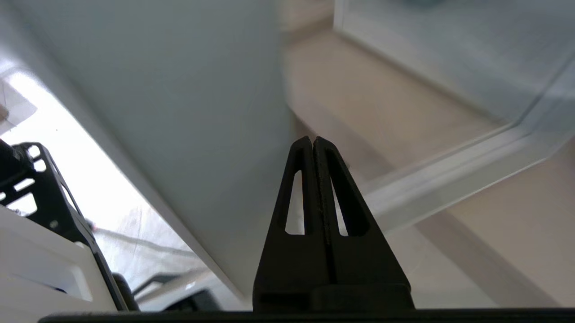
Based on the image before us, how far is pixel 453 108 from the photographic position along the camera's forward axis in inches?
16.34

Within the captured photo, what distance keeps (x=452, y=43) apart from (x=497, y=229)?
270 mm

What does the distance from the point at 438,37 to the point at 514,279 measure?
1.107ft

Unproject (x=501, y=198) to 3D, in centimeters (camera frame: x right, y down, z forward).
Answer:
(24.2, 4.2, 33.2)

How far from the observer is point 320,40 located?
1.813 ft

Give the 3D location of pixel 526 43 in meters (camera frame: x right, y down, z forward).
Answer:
(0.330, -0.164, 0.405)

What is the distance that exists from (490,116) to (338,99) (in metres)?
0.206

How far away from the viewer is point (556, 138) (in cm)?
30.6

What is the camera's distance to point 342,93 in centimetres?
46.2

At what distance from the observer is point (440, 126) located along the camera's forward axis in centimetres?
40.0

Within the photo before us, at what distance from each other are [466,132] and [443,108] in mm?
49

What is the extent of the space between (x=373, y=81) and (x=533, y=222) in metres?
0.279

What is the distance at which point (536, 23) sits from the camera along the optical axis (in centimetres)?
42.9

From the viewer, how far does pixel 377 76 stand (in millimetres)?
475

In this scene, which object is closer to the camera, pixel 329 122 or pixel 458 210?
pixel 458 210

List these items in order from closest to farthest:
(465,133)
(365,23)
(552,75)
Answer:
1. (552,75)
2. (465,133)
3. (365,23)

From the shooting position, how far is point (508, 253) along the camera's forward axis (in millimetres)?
297

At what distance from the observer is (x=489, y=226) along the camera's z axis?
1.033 feet

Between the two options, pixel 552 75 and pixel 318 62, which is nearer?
pixel 552 75

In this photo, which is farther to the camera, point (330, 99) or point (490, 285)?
point (330, 99)

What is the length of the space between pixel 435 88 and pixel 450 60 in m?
0.049

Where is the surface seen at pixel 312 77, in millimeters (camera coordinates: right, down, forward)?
(40, -140, 492)

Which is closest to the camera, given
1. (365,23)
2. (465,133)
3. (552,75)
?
(552,75)
